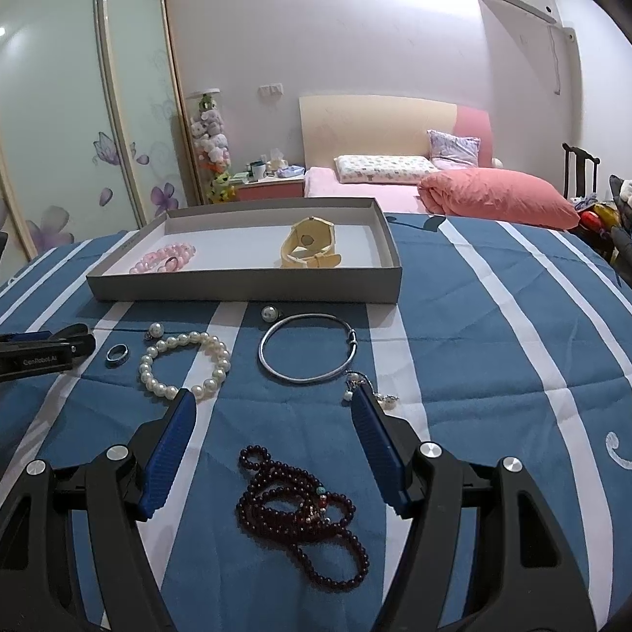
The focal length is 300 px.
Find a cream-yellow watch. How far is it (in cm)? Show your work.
Location: (313, 233)
Edge pixels: (283, 242), (335, 242)
Apparent size = 335 - 283 = 52 px
True size ~ 5.6 cm
Depth = focal length * true size / apparent size = 300 * 5.6 / 52 = 32.3 cm
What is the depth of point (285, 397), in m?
0.182
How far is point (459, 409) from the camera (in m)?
0.152
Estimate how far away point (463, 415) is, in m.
0.147
